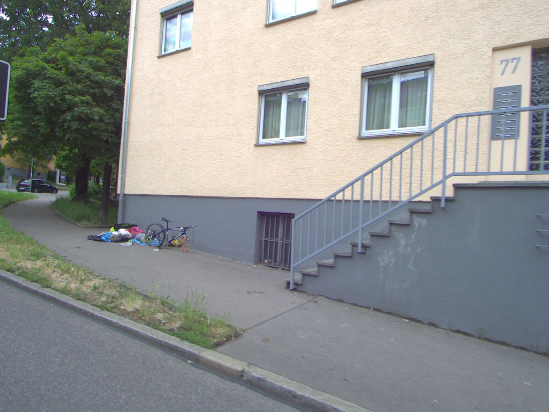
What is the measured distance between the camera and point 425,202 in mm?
6112

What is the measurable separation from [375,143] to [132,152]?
741 centimetres

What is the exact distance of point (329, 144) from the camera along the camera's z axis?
23.5 ft

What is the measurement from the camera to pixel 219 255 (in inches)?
332

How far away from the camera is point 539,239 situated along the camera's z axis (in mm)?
4265

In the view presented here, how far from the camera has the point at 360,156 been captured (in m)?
6.79

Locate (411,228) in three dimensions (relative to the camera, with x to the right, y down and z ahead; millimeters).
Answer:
(2037, 328, 5043)

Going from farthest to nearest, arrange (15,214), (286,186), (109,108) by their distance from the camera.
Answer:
(15,214) > (109,108) > (286,186)

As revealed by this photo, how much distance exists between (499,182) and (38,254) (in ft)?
26.6

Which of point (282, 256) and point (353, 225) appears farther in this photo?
point (282, 256)

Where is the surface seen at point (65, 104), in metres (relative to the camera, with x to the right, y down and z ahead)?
(-6.42, -2.98, 10.41)

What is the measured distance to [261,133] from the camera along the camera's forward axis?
26.8 ft

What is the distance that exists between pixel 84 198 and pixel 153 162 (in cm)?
1337

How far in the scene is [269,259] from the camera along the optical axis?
7931 mm

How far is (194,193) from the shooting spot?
353 inches

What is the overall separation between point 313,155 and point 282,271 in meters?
2.55

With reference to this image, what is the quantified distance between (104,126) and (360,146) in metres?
8.29

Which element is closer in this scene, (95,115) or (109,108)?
(95,115)

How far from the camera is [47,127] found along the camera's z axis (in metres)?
10.6

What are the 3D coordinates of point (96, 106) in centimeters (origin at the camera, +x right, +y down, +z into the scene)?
(-563, -300, 1073)

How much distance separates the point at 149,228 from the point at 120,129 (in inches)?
215

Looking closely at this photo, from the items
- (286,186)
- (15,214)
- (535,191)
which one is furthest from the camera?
(15,214)
